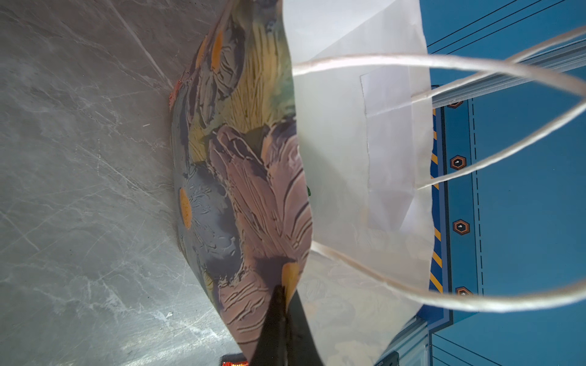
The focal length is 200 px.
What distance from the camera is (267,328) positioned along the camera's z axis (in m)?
0.070

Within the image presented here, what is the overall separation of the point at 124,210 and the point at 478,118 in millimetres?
1008

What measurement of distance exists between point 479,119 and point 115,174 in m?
1.007

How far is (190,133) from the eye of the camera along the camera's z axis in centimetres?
15.2

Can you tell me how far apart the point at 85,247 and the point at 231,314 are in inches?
8.99

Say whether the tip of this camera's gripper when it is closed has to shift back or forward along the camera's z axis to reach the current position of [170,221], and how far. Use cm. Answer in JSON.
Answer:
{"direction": "forward", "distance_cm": 18.6}

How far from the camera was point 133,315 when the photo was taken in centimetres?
25.5

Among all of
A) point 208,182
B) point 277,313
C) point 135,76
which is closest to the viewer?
point 277,313

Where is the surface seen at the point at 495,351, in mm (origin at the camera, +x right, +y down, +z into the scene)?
(655, 506, 646)

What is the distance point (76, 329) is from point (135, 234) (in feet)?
0.344

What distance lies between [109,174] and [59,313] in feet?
0.481

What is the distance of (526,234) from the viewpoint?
0.612 m

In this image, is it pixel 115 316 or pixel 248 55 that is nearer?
pixel 248 55

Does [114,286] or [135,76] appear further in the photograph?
[135,76]

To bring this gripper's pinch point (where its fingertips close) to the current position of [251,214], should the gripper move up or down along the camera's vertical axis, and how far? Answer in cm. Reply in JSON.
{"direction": "up", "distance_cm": 3.6}

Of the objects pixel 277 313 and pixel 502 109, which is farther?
pixel 502 109

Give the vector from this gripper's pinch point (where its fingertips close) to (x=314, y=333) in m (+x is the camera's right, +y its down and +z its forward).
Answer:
(0.044, 0.192, 0.250)

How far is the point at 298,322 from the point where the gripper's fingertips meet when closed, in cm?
2.5

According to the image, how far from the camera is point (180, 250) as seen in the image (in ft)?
0.934

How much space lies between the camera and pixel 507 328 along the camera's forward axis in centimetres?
62.7

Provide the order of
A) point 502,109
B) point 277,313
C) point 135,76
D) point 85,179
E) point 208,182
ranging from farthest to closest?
point 502,109 > point 135,76 > point 85,179 > point 208,182 > point 277,313

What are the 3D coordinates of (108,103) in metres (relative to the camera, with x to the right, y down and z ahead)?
(-0.219, -0.088, 0.250)

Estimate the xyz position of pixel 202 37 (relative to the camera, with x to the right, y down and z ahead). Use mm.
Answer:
(-133, -206, 316)

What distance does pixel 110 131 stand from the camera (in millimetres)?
250

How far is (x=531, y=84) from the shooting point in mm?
610

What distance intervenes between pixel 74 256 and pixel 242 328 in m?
0.243

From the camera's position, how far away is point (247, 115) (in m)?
0.086
